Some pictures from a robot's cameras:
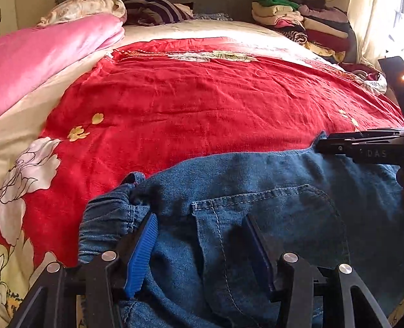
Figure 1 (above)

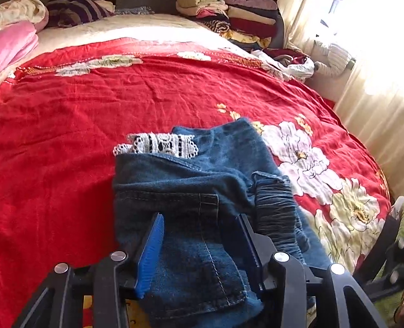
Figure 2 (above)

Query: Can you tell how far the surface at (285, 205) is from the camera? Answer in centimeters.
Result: 14.3
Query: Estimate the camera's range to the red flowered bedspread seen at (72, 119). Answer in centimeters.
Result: 22.4
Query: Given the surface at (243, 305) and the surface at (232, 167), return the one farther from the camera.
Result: surface at (232, 167)
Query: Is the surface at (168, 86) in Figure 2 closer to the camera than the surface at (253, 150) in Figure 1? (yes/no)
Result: no
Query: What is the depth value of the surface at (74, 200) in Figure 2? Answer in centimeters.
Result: 15.7
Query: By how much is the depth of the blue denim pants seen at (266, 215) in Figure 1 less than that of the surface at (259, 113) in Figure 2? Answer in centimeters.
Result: 23.8
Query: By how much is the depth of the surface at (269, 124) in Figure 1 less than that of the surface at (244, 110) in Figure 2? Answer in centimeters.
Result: 12.1
